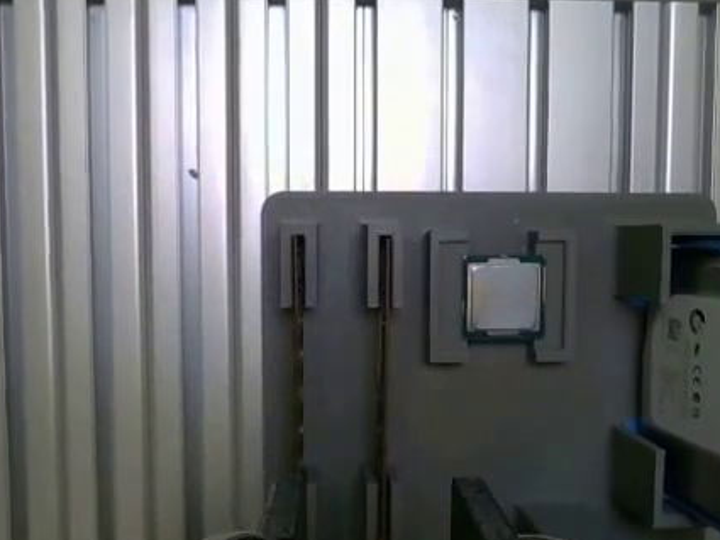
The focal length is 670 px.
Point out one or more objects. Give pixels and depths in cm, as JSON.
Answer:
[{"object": "grey tray", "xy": [500, 434], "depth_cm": 30.6}]

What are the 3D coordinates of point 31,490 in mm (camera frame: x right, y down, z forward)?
(-151, 101, 296)

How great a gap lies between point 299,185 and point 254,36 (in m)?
0.069

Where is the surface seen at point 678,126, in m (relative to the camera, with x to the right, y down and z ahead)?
(0.147, -0.066, 0.315)

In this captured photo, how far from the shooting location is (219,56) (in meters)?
0.297

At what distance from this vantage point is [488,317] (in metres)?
0.293

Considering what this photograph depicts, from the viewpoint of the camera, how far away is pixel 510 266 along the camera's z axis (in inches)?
11.52

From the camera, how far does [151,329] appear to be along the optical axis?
0.978 feet

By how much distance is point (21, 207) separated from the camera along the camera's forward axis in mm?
291

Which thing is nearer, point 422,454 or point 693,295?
point 693,295

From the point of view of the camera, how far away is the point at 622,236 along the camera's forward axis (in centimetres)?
30.1

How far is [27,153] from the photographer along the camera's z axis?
291 mm

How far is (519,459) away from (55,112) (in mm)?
261

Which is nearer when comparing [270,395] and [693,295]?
[693,295]

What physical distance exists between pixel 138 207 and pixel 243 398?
9.8 centimetres

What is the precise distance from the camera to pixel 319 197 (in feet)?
0.969

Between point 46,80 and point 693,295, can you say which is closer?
point 693,295

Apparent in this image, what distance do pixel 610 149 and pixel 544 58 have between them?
5.2 centimetres
